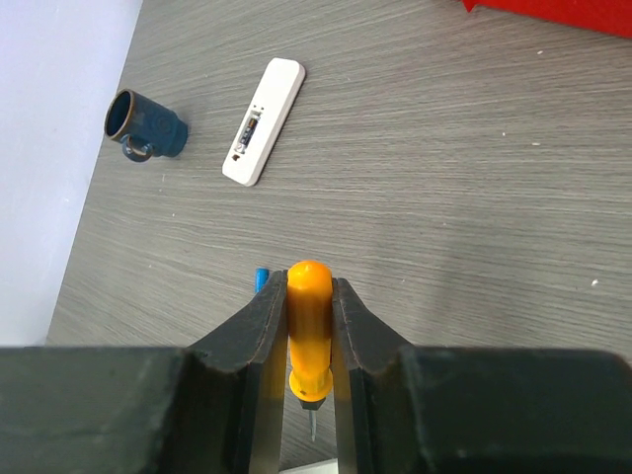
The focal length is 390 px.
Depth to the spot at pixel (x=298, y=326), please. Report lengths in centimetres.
~13.6 cm
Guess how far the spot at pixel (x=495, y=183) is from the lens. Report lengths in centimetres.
~25.2 cm
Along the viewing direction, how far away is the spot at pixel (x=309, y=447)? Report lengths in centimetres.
~29.6 cm
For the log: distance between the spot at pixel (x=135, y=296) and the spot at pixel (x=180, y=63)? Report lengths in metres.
~0.331 m
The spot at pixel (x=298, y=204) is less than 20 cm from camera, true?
No
